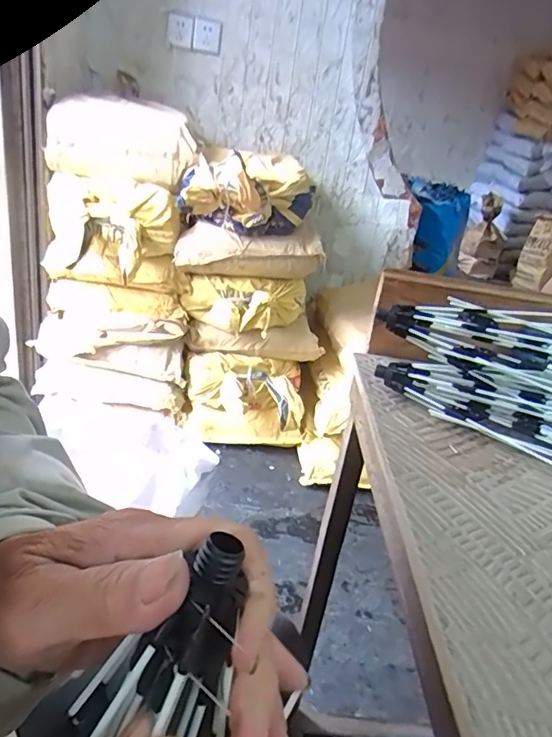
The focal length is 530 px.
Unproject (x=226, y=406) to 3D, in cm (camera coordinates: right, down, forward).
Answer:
(-16.2, 12.5, 174.9)

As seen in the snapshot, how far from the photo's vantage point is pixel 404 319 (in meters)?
0.497

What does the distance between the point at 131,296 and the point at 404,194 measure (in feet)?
4.135

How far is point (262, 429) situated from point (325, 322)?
0.490 metres

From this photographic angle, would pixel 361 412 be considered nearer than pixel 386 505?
No

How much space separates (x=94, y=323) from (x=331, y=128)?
1.229 meters

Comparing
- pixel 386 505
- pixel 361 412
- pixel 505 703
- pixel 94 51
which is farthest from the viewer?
pixel 94 51

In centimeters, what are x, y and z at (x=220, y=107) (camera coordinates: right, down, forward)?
(-21.7, -101.4, 206.7)

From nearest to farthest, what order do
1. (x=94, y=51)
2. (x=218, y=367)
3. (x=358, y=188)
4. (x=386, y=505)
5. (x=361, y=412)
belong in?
(x=386, y=505), (x=361, y=412), (x=218, y=367), (x=94, y=51), (x=358, y=188)

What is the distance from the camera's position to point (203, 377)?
70.51 inches

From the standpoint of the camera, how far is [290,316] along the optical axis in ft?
5.875

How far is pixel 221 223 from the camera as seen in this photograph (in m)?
1.624

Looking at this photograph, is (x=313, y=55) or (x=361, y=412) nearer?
(x=361, y=412)

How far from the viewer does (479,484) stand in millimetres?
414

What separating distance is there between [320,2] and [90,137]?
3.613 feet

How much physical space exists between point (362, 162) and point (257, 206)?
2.918 feet

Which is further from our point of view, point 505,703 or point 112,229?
point 112,229

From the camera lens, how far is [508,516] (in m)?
0.383

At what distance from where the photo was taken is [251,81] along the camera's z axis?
2044 millimetres

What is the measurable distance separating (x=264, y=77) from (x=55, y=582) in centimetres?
221.9

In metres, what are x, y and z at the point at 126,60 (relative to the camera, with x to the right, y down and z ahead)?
(-0.562, -1.155, 1.993)

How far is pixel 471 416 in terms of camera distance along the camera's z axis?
48.1 centimetres

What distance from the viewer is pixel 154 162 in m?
1.570
